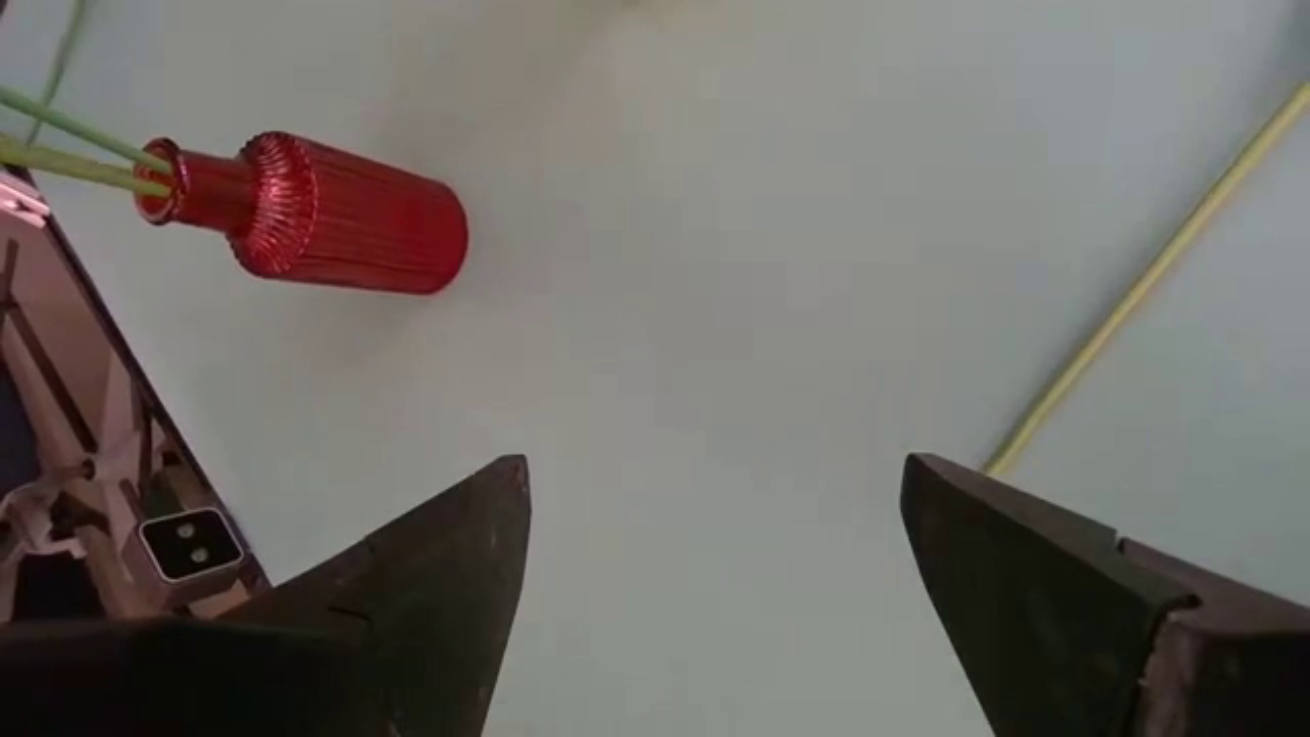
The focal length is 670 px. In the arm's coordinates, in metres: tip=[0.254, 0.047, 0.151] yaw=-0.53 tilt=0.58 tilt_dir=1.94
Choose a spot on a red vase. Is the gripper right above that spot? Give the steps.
Red vase: pixel (330, 218)
Where the gripper would land: (885, 413)
Offset right in the picture: about -0.194 m
Offset up in the picture: about 0.073 m
Picture right, in the arm's axes = (cos(yaw), sin(yaw)) = (cos(-0.53), sin(-0.53)) = (0.863, -0.506)
Picture up, in the arm's axes = (-sin(yaw), cos(yaw)) = (0.506, 0.863)
Move = offset right * picture right + offset up * picture up = -0.194 * (0.863, -0.506) + 0.073 * (0.506, 0.863) = (-0.130, 0.161) m
Target = tip + move = (0.254, 0.047) + (-0.130, 0.161) = (0.124, 0.208) m
Distance to move = sqrt((-0.130)^2 + 0.161^2) = 0.207 m
Lined up (within 0.02 m)? 0.207 >= 0.02, so no
